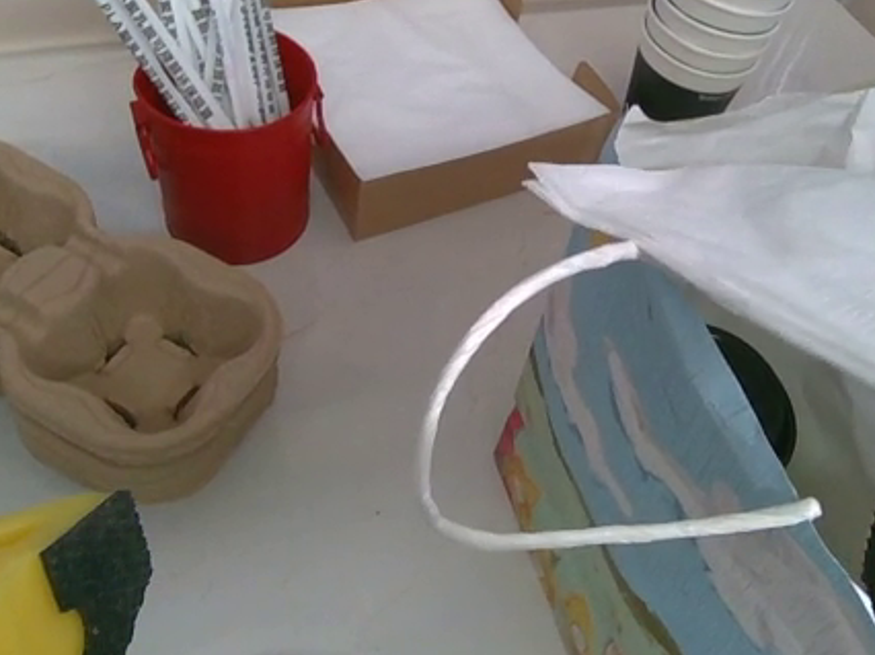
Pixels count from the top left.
The side-to-side move that centers the gripper on the napkin at (x=837, y=253) is 0.08 metres to the right.
The approach-axis offset between the TCP and the napkin at (x=837, y=253) is 0.10 metres.
